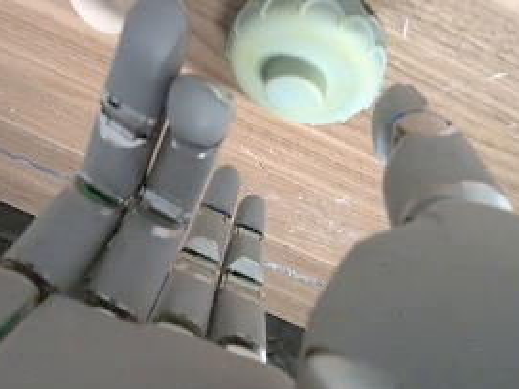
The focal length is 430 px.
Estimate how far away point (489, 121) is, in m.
0.18
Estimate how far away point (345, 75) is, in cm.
16.4
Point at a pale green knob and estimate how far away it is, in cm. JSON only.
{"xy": [307, 50], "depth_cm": 16.0}
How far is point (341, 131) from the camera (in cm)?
22.4
